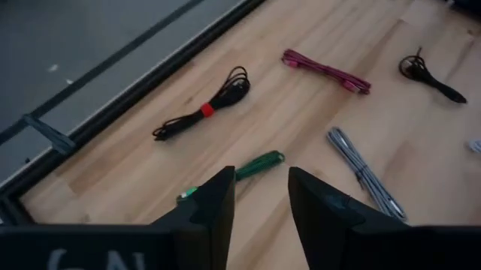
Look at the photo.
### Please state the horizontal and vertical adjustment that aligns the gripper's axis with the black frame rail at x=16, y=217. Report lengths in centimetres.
left: 33.3 centimetres / down: 16.9 centimetres

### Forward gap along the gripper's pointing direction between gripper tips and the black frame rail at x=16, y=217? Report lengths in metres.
0.187 metres

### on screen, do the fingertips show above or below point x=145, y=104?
below

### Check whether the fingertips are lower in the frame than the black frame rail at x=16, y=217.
no

